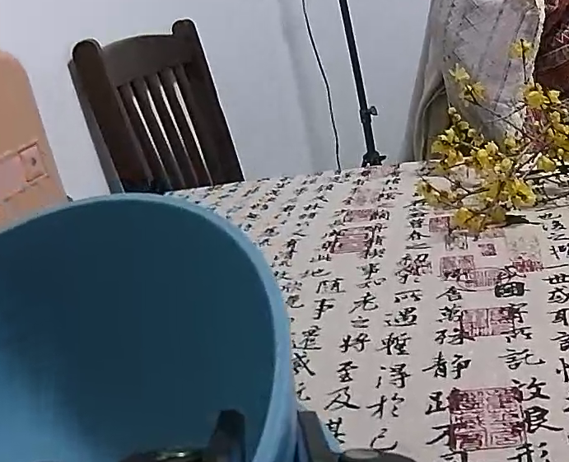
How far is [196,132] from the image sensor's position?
121.1 centimetres

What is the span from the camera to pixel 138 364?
189 millimetres

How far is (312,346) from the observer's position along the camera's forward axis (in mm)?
390

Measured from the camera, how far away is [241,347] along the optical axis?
0.16 m

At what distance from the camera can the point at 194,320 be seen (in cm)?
17.2

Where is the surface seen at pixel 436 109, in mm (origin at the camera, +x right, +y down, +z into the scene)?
(324, -262, 1271)

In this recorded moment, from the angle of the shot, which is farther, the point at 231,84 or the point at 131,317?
the point at 231,84

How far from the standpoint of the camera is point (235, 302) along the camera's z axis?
154 mm

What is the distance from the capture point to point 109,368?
0.632 ft

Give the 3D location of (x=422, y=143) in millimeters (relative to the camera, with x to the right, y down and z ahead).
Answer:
(302, -194, 1322)

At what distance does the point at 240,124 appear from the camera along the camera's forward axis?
5.161 ft

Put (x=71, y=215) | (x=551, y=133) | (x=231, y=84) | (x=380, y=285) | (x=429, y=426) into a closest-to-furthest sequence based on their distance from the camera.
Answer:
1. (x=71, y=215)
2. (x=429, y=426)
3. (x=380, y=285)
4. (x=551, y=133)
5. (x=231, y=84)

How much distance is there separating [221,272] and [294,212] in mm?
491

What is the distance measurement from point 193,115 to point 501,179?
823mm

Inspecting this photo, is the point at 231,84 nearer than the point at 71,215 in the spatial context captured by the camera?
No

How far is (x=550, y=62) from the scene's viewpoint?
1046 millimetres

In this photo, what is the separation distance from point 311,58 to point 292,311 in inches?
64.53

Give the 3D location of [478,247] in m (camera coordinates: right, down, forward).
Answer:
(0.156, 0.012, 0.478)

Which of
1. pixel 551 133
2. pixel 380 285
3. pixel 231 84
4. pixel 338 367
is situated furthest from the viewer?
pixel 231 84

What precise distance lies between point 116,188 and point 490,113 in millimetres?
640

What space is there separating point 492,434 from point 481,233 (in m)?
0.26

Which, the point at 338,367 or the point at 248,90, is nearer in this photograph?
the point at 338,367

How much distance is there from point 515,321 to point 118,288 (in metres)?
0.27
